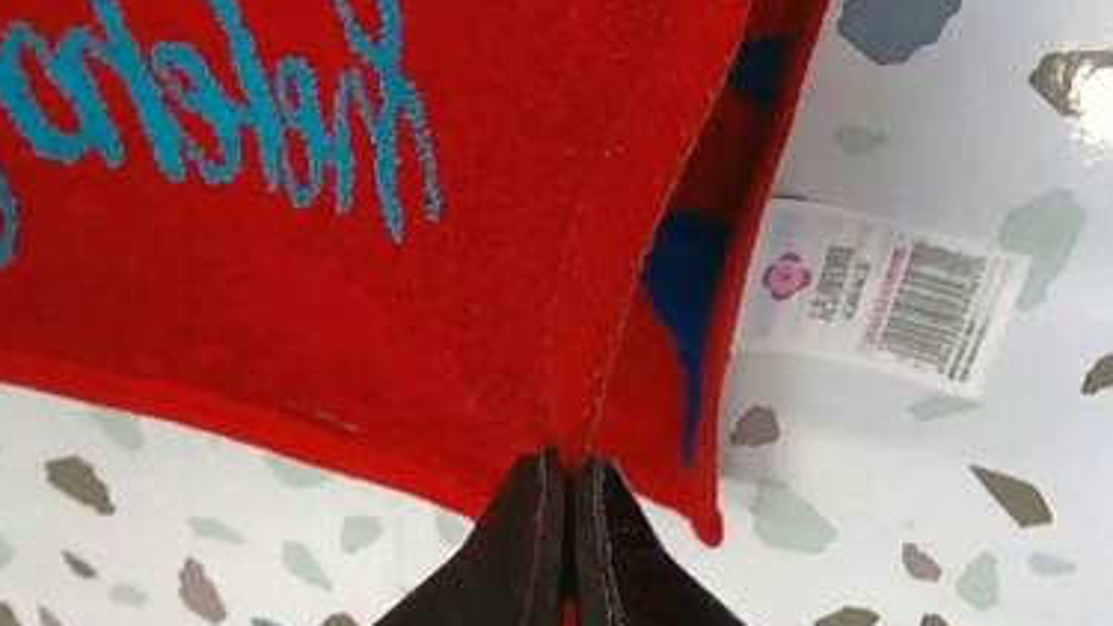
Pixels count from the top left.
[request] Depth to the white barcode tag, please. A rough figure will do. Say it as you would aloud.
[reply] twenty-one centimetres
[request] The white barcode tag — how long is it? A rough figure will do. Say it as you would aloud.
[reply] five centimetres
